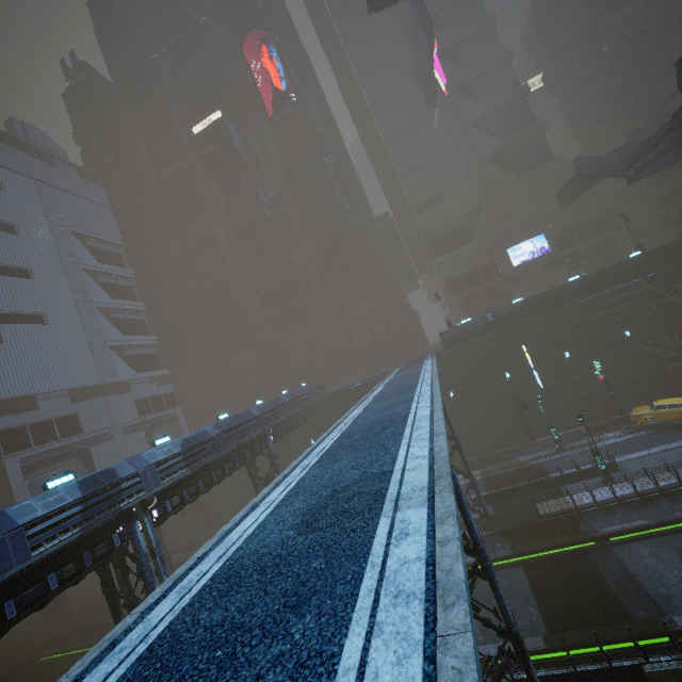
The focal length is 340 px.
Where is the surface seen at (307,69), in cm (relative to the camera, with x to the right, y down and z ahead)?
(-592, -4779, 6009)

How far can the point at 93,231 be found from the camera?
53.2 m

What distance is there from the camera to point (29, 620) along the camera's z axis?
41.0 meters

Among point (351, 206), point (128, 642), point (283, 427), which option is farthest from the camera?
point (351, 206)

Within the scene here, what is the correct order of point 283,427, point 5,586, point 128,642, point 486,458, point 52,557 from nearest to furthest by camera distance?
1. point 128,642
2. point 5,586
3. point 52,557
4. point 283,427
5. point 486,458

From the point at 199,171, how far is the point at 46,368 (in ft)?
141

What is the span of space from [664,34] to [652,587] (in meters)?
61.2

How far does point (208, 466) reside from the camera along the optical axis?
21.9 m

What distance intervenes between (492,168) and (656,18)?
2360 cm

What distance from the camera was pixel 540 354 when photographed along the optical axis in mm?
35844

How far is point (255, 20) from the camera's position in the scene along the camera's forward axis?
5616 centimetres

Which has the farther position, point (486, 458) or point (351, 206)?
point (351, 206)

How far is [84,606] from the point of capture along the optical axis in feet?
127

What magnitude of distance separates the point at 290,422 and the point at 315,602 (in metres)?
32.2

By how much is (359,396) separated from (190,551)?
29.2m

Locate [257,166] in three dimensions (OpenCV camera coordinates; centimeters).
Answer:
(-1480, -3082, 6031)

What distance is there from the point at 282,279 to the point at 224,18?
48.5 meters

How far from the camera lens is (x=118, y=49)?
6338cm

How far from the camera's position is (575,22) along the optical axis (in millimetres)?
46875

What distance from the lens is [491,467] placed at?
33562 mm

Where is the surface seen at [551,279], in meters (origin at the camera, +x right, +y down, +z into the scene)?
(30.03, -8.74, 48.66)

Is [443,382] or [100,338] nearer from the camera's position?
[443,382]

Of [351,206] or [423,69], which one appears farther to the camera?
[351,206]
